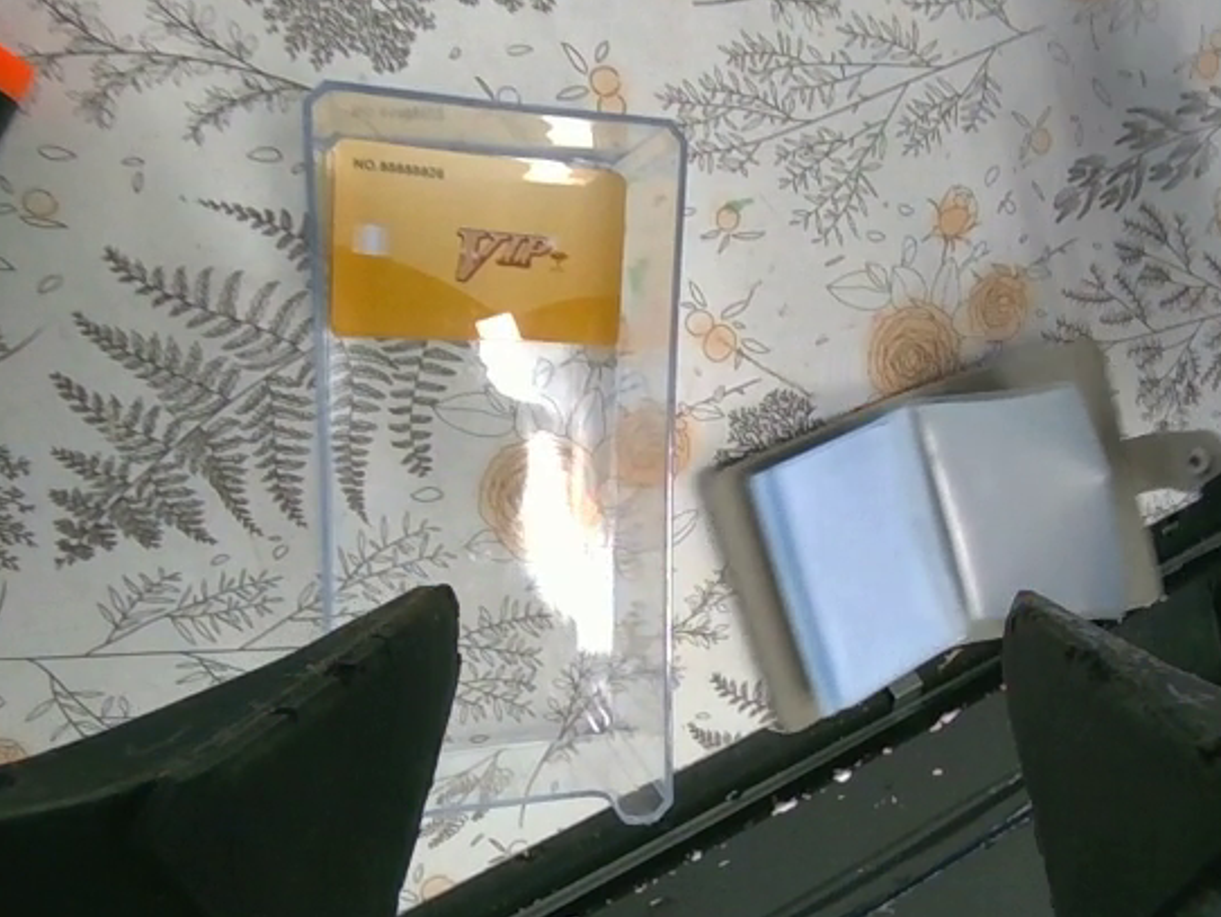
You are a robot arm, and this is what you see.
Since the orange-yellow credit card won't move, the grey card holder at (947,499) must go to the left in the image to meet it.
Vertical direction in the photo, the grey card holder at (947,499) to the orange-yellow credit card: up.
